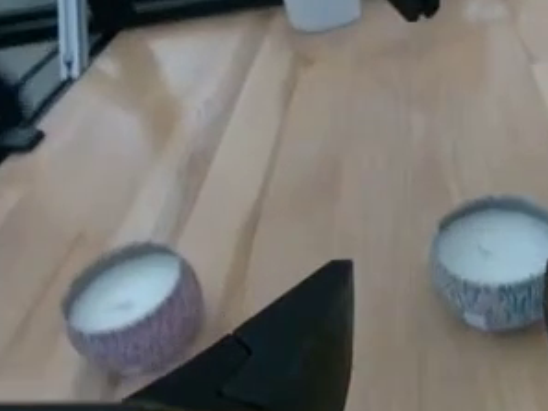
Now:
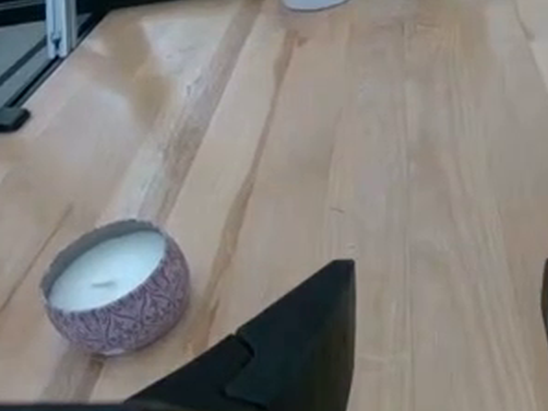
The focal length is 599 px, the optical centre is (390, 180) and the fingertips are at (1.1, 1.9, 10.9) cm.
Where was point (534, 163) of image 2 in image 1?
[536, 183]
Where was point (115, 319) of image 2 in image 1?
[132, 340]
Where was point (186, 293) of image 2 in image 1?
[200, 314]
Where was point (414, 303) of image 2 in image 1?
[419, 319]
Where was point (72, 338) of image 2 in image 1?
[92, 358]
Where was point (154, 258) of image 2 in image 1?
[168, 280]
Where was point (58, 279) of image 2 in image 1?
[76, 300]
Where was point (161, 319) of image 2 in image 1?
[176, 340]
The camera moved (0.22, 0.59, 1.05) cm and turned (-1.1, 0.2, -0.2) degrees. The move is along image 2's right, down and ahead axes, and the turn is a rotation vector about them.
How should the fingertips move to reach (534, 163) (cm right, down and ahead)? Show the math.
In image 1: (536, 183)
Lens distortion: small, but the point shifts too little to triangulate reliably
Depth ≈ 33.3 cm
Right of the camera = (x - centre x) × depth / focal length = (534 - 390) × 33.3 / 599 = 8.0 cm
Down from the camera = (y - centre y) × depth / focal length = (163 - 180) × 33.3 / 599 = -0.9 cm
From the fingertips = (right, down, depth) - fingertips = (8.0, -0.9, 33.3) - (1.1, 1.9, 10.9) = (6.9, -2.8, 22.4) cm
Between the fingers? no
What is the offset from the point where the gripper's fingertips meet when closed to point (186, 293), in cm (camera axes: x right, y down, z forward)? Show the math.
In image 1: (200, 314)
Lens distortion: small
With the camera's turn undone = (200, 314) rotated by (1.1, -0.2, 0.2) degrees = (198, 301)
Parallax in x = 198 - 186 = 12 px
Pixels from centre = 198 - 390 = -192 px
Depth = (focal length × move right - pixels from centre × move ahead) / parallax = (599 × 0.22 - (-192) × 1.05) / 12 = (131.78 - (-201.6)) / 12 = 333.38 / 12 = 27.8 cm
Right of the camera = (x - centre x) × depth / focal length = (186 - 390) × 27.8 / 599 = -9.5 cm
Down from the camera = (y - centre y) × depth / focal length = (293 - 180) × 27.8 / 599 = 5.2 cm
From the fingertips = (right, down, depth) - fingertips = (-9.5, 5.2, 27.8) - (1.1, 1.9, 10.9) = (-10.6, 3.3, 16.9) cm
Between the fingers? no
